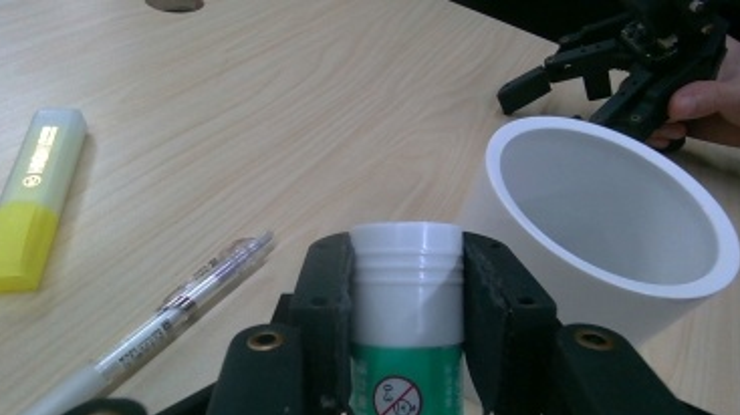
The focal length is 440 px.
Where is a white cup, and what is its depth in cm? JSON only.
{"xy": [601, 228], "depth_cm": 18.7}
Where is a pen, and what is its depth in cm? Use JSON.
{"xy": [138, 341], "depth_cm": 17.1}
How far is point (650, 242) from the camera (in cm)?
16.9
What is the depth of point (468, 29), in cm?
46.5
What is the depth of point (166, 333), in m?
0.180
